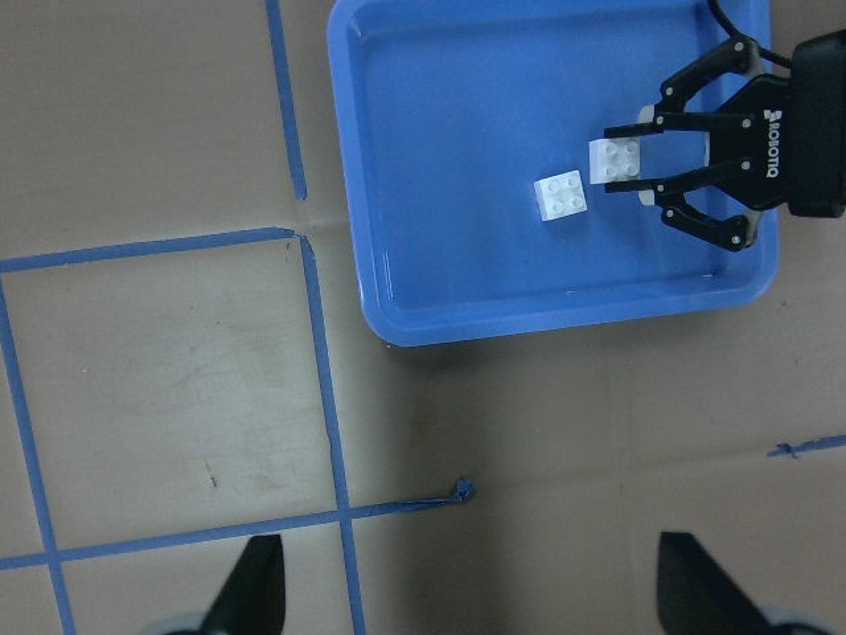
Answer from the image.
[request] Figure out whether the white block near x=559, y=192 lies left or right of the hand.
[reply] right
[request] Is the blue plastic tray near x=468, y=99 higher or lower than the gripper's aim point in the wrist camera, and by what distance? [cm]
[reply] up 19.3
